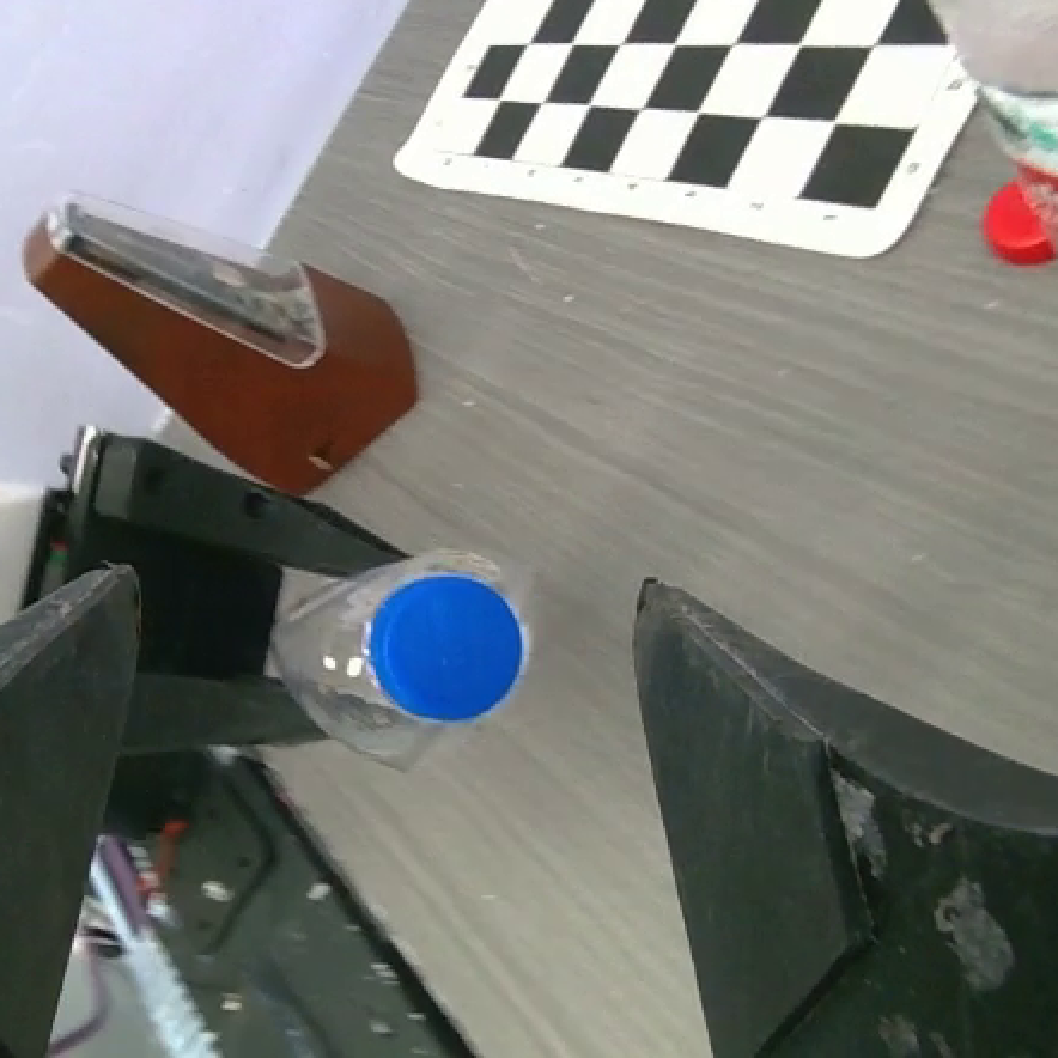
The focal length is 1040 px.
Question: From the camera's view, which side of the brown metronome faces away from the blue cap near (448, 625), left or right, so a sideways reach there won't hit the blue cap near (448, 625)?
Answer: left

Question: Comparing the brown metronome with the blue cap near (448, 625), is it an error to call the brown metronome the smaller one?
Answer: yes

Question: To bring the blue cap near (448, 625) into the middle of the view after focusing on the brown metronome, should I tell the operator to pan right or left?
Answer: right

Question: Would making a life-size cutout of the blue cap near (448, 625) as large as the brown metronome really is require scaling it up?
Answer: yes

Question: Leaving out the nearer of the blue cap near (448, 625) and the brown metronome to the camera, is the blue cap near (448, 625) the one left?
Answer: no

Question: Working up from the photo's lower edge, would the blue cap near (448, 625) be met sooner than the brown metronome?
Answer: yes

